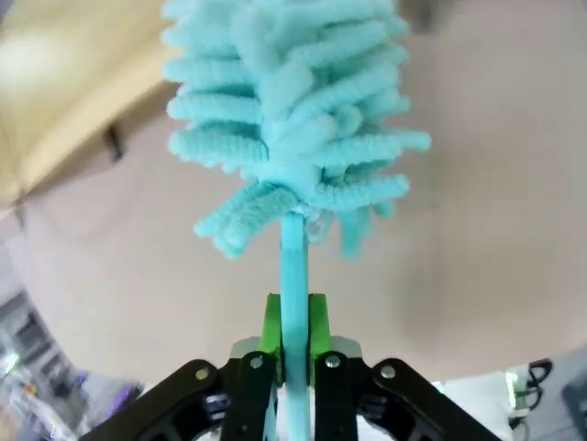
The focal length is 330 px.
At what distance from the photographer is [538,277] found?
1.010 ft

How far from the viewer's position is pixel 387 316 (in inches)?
15.20

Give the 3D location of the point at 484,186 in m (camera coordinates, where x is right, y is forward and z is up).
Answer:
(0.192, 0.294, 0.042)

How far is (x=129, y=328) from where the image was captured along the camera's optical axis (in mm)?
560

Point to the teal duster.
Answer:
(293,119)

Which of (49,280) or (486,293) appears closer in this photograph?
(486,293)

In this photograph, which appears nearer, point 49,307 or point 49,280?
point 49,280

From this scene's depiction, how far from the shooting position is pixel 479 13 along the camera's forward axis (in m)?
0.228

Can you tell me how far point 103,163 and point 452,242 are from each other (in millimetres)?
475

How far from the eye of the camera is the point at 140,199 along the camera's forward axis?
42.9 centimetres

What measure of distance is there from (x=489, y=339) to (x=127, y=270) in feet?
1.799

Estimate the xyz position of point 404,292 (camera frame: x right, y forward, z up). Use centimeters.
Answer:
(12.9, 36.7, -7.6)

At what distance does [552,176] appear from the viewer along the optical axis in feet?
0.867

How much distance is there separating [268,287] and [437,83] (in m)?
0.308

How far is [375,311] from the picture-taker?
38.9 centimetres

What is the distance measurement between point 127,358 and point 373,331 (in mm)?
529

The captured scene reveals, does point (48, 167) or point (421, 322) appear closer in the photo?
point (48, 167)

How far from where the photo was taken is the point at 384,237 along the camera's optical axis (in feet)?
1.143
